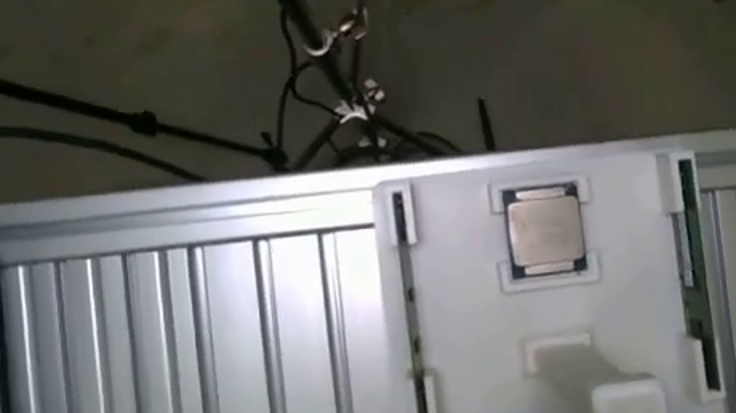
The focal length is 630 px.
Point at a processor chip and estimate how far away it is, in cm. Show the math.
Pixel: (544, 218)
Opposite edges: (540, 187), (550, 274)
Span in pixels = √((550 − 540)² + (274 − 187)²) = 88 px
Real span ≈ 5.2 cm
Depth = focal length × real span ÷ span in pixels = 630 × 5.2 ÷ 88 = 37.2 cm
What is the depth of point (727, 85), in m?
1.272
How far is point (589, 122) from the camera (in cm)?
124.9
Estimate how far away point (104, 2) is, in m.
1.235
